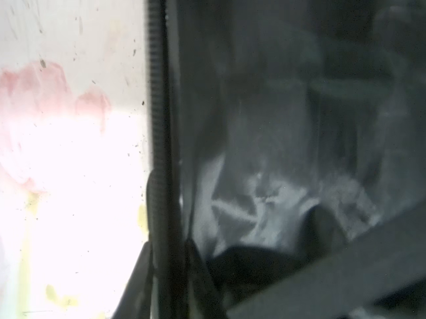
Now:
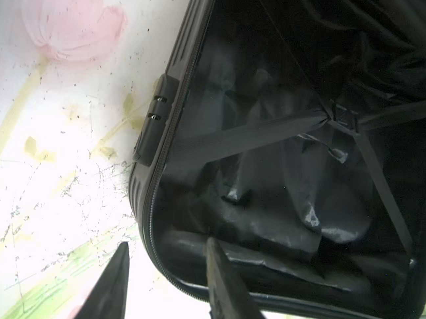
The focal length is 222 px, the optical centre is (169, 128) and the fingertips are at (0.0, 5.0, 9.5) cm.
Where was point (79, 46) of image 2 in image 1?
[63, 166]
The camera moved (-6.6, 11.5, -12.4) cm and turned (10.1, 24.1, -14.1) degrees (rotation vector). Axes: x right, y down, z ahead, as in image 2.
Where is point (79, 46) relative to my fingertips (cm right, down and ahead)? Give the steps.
Match in image 1: (63, 166)
Lens distortion: small
Without the rotation = (63, 166) rotated by (-10.1, -24.1, 14.1) degrees = (-119, 178)
Parallax in x = -119 - 79 = -198 px
Pixels from centre = -119 - 169 = -288 px
Depth = (focal length * move right - pixels from centre * move ahead) / parallax = (222 * (-6.6) - (-288) * (-12.4)) / (-198) = (-1465.2 - 3571.2) / (-198) = -5036.4 / (-198) = 25.4 cm
Right of the camera ≈ -10.4 cm
Down from the camera ≈ -8.8 cm
Offset = (right, down, depth) - fingertips = (-10.4, -8.8, 25.4) - (0.0, 5.0, 9.5) = (-10.4, -13.8, 15.9) cm
Is that point where the fingertips would close? no
